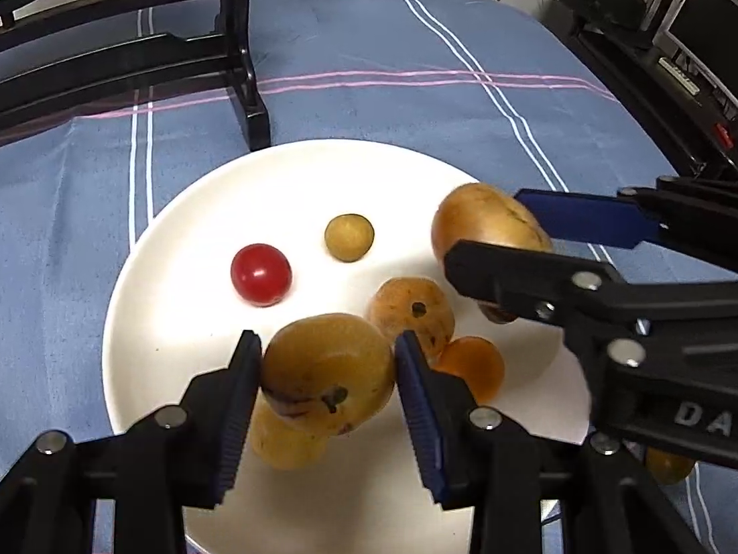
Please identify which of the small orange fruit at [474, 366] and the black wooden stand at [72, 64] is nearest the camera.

small orange fruit

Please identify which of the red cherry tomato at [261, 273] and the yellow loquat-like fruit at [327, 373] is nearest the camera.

yellow loquat-like fruit

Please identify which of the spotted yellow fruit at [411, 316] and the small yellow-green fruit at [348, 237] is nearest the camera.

spotted yellow fruit

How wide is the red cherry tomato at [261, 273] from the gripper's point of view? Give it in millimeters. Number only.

31

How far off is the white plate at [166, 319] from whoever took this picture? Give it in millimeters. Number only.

196

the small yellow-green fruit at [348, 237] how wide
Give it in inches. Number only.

1.1

